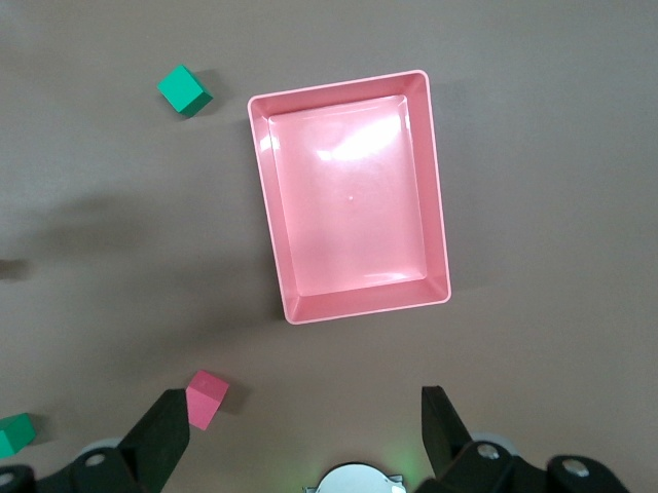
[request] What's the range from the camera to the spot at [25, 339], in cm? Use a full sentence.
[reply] In camera coordinates, the spot at [25, 339] has a depth of 69.3 cm.
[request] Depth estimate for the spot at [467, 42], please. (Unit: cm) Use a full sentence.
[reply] The depth of the spot at [467, 42] is 59.4 cm.
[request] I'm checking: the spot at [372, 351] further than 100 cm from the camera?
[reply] No.
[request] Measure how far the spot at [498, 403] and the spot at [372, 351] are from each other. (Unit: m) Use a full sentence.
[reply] The segment joining the spot at [498, 403] and the spot at [372, 351] has a length of 0.249 m.
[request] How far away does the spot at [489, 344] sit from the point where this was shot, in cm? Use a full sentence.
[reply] Measured from the camera, the spot at [489, 344] is 68.8 cm away.
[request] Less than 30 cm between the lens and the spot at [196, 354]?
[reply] No.
